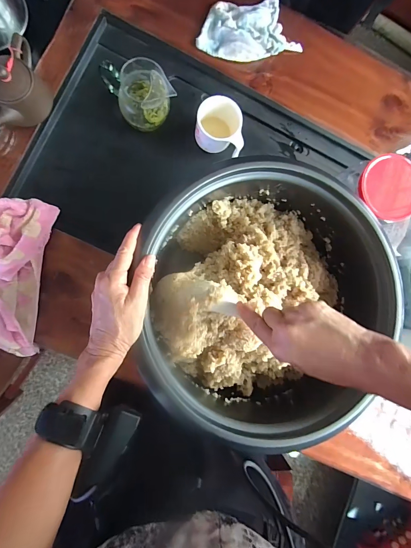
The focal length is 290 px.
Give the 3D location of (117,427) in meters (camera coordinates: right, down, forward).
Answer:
(-0.091, 0.156, 0.303)

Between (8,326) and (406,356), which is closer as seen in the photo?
(406,356)

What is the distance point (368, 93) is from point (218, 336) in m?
0.559

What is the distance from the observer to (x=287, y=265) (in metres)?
0.462

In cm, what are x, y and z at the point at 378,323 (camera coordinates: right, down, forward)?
(24.4, 6.8, 42.6)

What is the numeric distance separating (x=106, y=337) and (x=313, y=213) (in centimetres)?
36.0

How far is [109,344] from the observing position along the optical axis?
1.046 feet

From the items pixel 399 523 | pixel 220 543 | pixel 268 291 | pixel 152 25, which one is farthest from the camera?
pixel 399 523

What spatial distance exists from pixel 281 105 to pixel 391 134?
0.731 feet

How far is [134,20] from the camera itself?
1.590 feet

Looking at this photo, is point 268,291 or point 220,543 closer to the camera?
point 220,543

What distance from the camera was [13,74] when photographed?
0.390 metres

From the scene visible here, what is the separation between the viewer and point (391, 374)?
0.255 meters

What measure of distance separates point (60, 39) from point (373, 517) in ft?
5.331

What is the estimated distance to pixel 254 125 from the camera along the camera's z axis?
21.67 inches

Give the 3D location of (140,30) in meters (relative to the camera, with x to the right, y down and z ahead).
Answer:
(-0.118, -0.439, 0.489)

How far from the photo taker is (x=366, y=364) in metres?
0.264

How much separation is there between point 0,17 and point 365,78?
65.7cm

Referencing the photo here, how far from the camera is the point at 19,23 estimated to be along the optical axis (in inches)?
17.10

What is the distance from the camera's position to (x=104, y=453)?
0.982 ft

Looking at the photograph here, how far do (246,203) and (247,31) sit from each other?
12.22 inches

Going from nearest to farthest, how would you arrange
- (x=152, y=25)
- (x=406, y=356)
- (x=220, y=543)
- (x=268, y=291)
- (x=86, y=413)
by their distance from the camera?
(x=220, y=543), (x=406, y=356), (x=86, y=413), (x=268, y=291), (x=152, y=25)

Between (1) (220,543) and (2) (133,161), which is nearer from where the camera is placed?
(1) (220,543)
